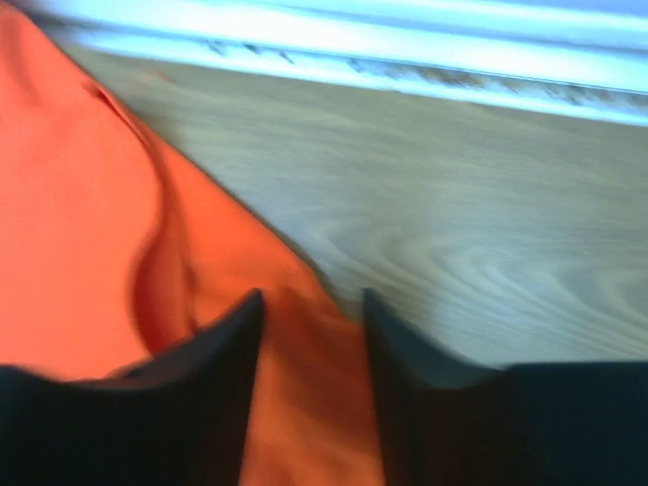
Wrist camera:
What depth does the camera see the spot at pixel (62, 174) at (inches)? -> about 7.3 inches
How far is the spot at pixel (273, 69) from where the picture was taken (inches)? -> about 6.7 inches
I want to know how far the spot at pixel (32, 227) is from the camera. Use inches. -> about 7.4 inches
